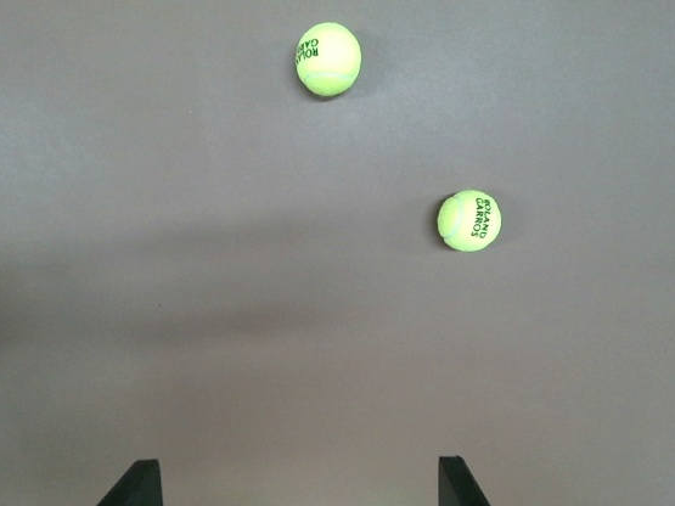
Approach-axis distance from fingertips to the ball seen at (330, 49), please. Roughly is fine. 33 cm
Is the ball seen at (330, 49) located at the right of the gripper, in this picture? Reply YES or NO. YES
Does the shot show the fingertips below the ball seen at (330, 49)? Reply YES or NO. YES
